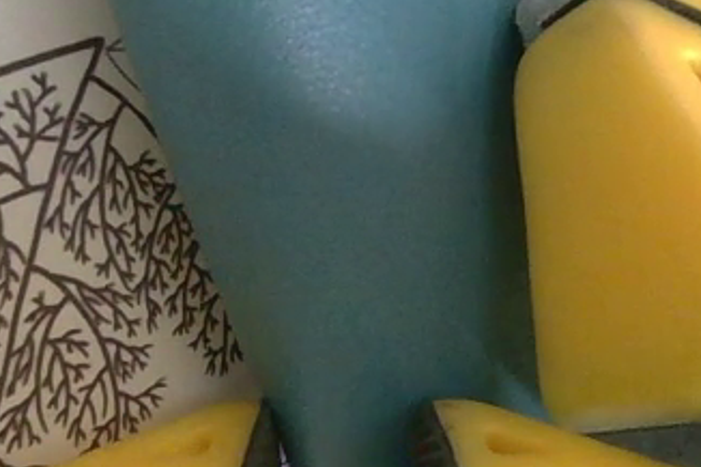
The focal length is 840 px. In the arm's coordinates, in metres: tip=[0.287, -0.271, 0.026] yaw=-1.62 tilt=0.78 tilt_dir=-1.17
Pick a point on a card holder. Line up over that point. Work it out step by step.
Card holder: pixel (330, 44)
Spot straight below the gripper: (352, 437)
Error right in the image ≈ -0.009 m
Error up in the image ≈ 0.045 m
Image right, in the arm's axes = (cos(yaw), sin(yaw)) = (cos(-1.62), sin(-1.62)) = (-0.049, -0.999)
Image up, in the arm's axes = (-sin(yaw), cos(yaw)) = (0.999, -0.049)
Move = error right * image right + error up * image up = -0.009 * (-0.049, -0.999) + 0.045 * (0.999, -0.049) = (0.045, 0.007) m
Goal = tip + move = (0.287, -0.271) + (0.045, 0.007) = (0.332, -0.264) m
Length of the move = sqrt(0.045^2 + 0.007^2) = 0.046 m
Lined up to begin with (within 0.02 m)? 0.046 >= 0.02, so no
